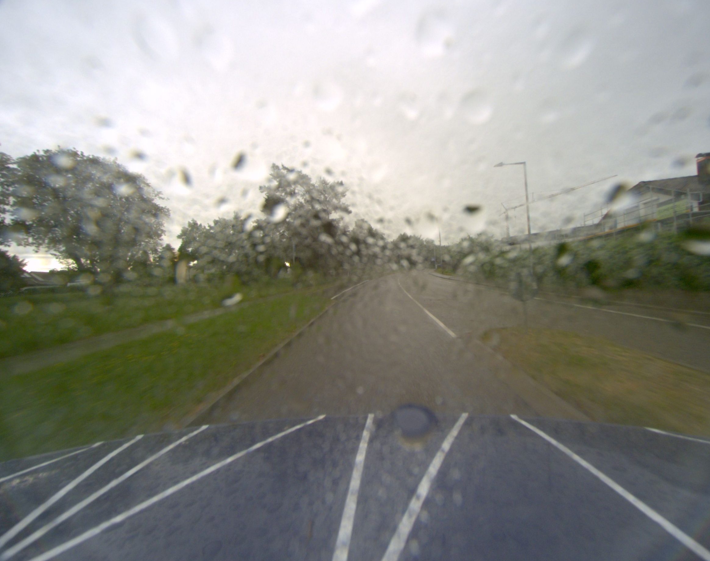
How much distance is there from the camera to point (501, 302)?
12.1 metres

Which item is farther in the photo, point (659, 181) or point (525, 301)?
point (659, 181)

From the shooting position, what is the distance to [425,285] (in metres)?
24.8

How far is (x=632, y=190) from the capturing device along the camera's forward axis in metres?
19.8

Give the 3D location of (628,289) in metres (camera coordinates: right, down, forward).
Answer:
(11.62, 0.38, 11.01)

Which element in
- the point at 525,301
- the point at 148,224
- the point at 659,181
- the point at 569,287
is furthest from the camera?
the point at 148,224

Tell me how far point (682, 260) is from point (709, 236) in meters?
1.00

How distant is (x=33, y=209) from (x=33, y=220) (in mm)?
1643

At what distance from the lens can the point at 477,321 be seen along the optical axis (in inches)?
332

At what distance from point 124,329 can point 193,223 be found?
3945 cm

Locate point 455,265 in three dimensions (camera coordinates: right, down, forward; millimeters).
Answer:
(16164, -2335, 42961)

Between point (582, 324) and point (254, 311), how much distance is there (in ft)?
34.0

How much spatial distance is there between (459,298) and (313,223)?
67.4 feet

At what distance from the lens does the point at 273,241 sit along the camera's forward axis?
28.5 metres

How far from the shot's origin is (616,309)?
9313mm

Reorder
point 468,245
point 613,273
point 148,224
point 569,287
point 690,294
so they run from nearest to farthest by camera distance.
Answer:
point 690,294 < point 613,273 < point 569,287 < point 148,224 < point 468,245

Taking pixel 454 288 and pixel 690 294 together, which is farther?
pixel 454 288

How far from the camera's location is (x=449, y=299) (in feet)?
47.2

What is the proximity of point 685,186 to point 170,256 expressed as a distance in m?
89.3

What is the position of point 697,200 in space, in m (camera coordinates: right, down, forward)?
(19.94, -4.66, 14.76)

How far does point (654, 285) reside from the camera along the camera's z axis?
35.1 ft

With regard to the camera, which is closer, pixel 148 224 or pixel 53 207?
pixel 53 207

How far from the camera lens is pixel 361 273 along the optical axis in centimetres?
5467
